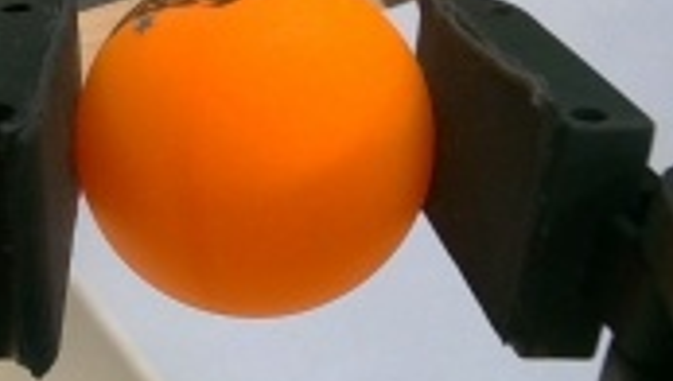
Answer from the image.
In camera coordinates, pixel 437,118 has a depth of 111 millimeters.
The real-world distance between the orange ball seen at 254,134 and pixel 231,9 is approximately 17 millimeters.
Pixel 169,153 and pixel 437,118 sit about 35 millimeters from each other.
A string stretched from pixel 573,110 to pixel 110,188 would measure 53 millimeters.
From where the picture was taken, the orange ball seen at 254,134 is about 96 millimeters away.
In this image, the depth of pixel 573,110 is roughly 87 millimeters.
